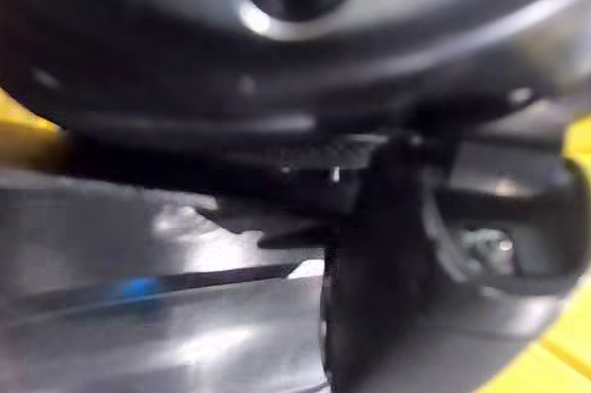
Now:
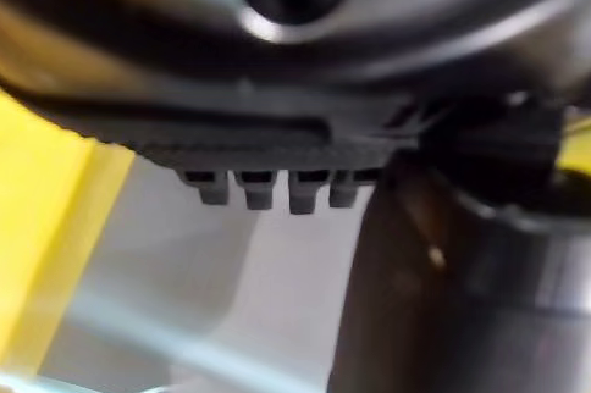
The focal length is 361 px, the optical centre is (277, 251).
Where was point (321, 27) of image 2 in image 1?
moved
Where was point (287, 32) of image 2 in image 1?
moved
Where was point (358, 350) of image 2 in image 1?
on the gripper
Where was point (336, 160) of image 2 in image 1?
on the gripper
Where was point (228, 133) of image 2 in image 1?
on the gripper
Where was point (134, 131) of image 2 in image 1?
on the gripper
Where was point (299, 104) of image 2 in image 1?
on the gripper
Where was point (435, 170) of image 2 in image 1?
on the gripper
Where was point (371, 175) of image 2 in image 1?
on the gripper
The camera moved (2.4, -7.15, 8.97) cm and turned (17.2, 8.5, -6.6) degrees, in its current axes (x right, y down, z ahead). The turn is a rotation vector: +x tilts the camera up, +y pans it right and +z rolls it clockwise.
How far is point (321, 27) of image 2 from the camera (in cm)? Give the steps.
Same point in image 1: it moved, so can't triangulate
Estimated depth: about 4.4 cm
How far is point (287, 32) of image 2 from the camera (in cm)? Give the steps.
Same point in image 1: it moved, so can't triangulate
Estimated depth: about 4.4 cm
